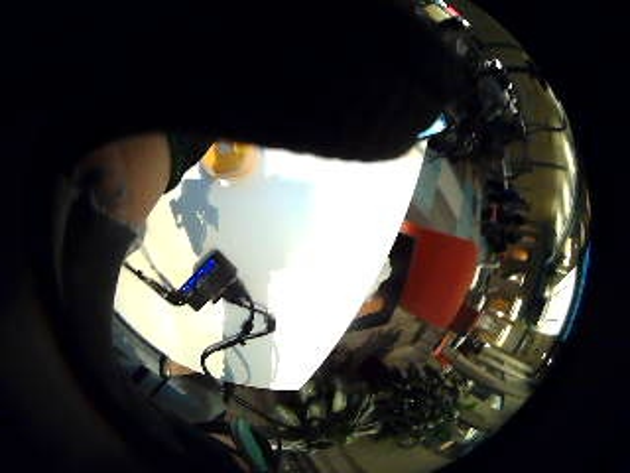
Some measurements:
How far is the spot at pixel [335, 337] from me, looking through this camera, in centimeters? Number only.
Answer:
23.1
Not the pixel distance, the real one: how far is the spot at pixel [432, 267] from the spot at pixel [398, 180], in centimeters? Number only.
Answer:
46.8
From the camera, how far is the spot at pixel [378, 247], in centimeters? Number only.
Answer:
22.9
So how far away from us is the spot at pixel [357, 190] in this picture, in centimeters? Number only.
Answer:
20.4
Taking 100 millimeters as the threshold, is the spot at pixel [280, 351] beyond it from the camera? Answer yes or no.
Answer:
Yes
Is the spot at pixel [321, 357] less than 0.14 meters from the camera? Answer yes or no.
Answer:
No
